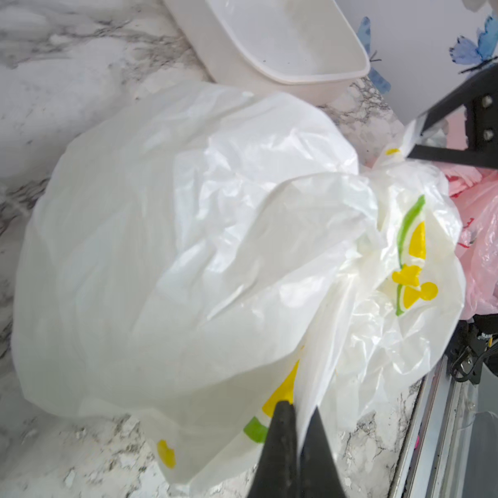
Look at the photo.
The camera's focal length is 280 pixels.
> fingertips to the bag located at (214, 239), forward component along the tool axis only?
15 mm from the fingertips.
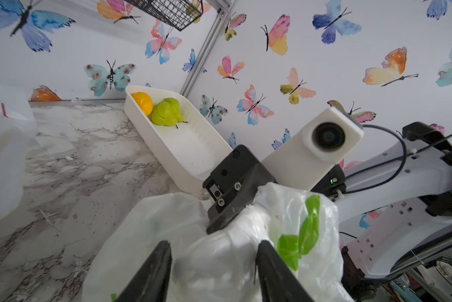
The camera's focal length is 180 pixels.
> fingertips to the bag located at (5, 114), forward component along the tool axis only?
216 mm from the fingertips.
